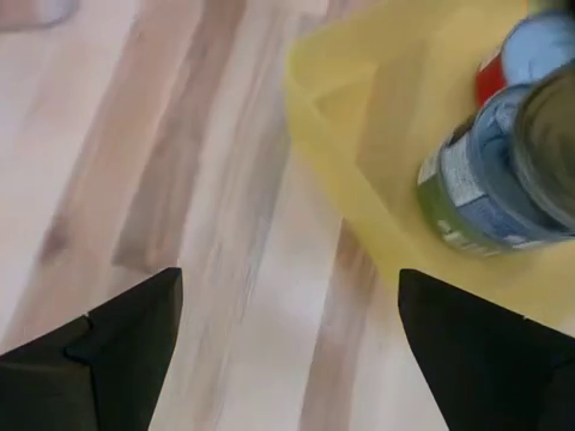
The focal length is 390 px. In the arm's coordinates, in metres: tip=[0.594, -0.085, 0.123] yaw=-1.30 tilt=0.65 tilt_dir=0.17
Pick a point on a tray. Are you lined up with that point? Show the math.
Tray: pixel (350, 132)
Going straight down, the gripper lands at: (257, 309)
Offset right in the picture ≈ 0.064 m
Offset up in the picture ≈ 0.118 m
Picture right, in the arm's axes = (cos(yaw), sin(yaw)) = (cos(-1.30), sin(-1.30)) = (0.267, -0.964)
Picture up, in the arm's axes = (-sin(yaw), cos(yaw)) = (0.964, 0.267)
Move = offset right * picture right + offset up * picture up = 0.064 * (0.267, -0.964) + 0.118 * (0.964, 0.267) = (0.131, -0.030) m
New position = tip + move = (0.594, -0.085) + (0.131, -0.030) = (0.725, -0.115) m
Distance to move = sqrt(0.131^2 + (-0.030)^2) = 0.134 m
Lined up (within 0.02 m)? 0.134 >= 0.02, so no
